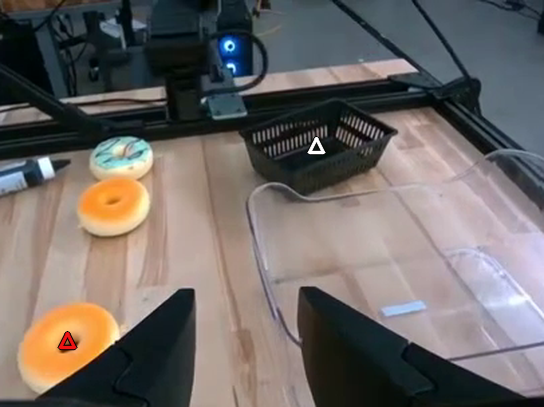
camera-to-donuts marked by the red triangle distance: 0.361 metres.
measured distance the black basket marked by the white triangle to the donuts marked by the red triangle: 0.398 metres.
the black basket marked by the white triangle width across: 0.165 metres.
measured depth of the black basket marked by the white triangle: 0.582 metres.
